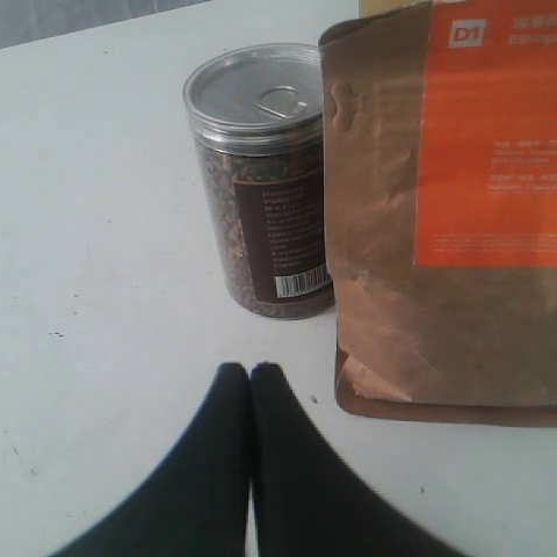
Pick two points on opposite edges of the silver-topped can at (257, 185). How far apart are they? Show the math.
Real span ≈ 13.7 cm
Endpoints: (248, 47), (266, 316)
Span in the image = √((266 − 248)² + (316 − 47)²) = 270 px
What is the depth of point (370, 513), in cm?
6.8
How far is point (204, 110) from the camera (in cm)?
23.5
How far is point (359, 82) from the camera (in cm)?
17.4
